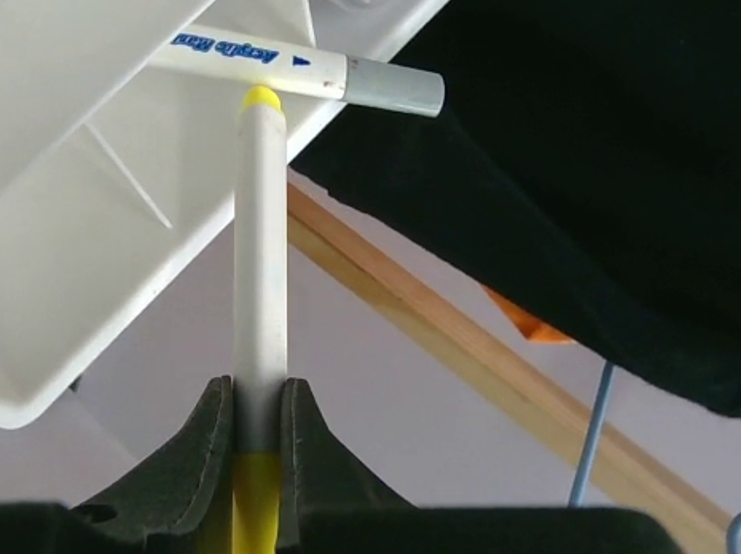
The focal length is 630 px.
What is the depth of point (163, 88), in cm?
17.4
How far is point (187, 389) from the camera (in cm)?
65.2
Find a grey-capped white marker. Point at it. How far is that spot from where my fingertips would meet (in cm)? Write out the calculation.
Where the fingertips would meet: pixel (262, 388), depth ≈ 14.9 cm
Grey-capped white marker: pixel (300, 72), depth ≈ 16.6 cm
Ahead = object depth − fingertip depth = 16.6 − 14.9 = 1.7 cm
Right of the fingertips ≈ 0.9 cm
Down from the fingertips ≈ -8.2 cm
Total distance = √(ahead² + right² + down²) = √(1.7² + 0.9² + (-8.2)²) = 8.4 cm
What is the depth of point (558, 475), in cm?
47.8
